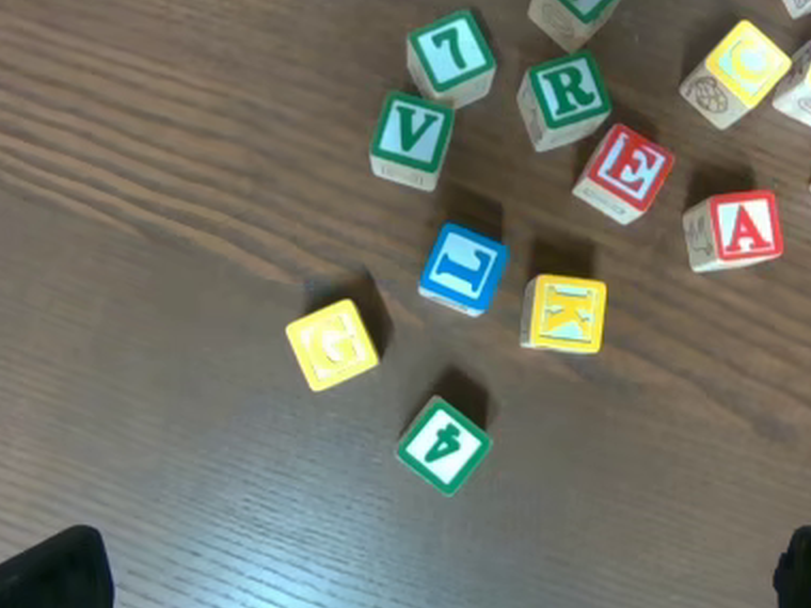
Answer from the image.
- From the camera's view, which of the two is not the rightmost: the blue cube at (x=464, y=269) or the red-lettered wooden cube at (x=626, y=173)?
- The blue cube
- If you traced a finger across the picture starting from its left side, would it hit the red-lettered wooden cube at (x=626, y=173) after the blue cube at (x=464, y=269)?
- Yes
- If you convert top-origin pixel y to y-up coordinates using y' = height - y, which has the larger y', the blue cube at (x=464, y=269) or the red-lettered wooden cube at (x=626, y=173)?
- The red-lettered wooden cube
